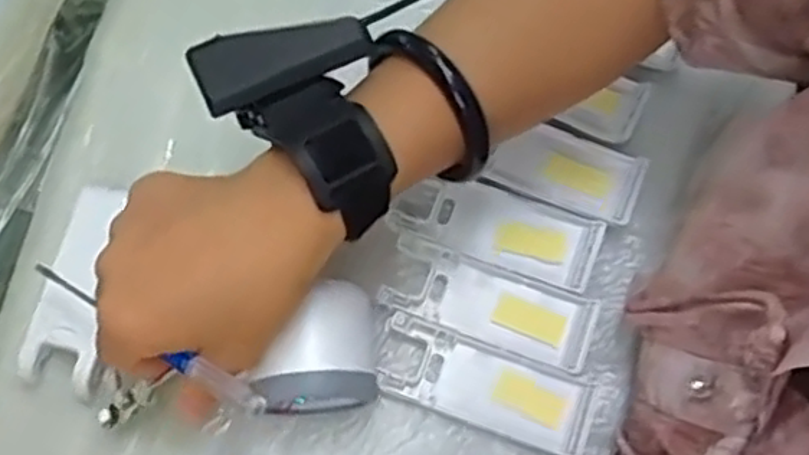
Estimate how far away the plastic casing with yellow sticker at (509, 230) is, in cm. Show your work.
Endpoints: (396, 198), (594, 263)
True size ≈ 10.7 cm
Size in pixels = √((594 - 396)² + (263 - 198)²) = 208 px
Focal length ≈ 850 px
Depth = focal length · true size / size in pixels = 850 · 10.7 / 208 = 43.7 cm
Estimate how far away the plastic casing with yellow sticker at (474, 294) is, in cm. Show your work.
Endpoints: (392, 268), (590, 343)
True size ≈ 10.6 cm
Size in pixels = √((590 - 392)² + (343 - 268)²) = 212 px
Depth = focal length · true size / size in pixels = 850 · 10.6 / 212 = 42.5 cm
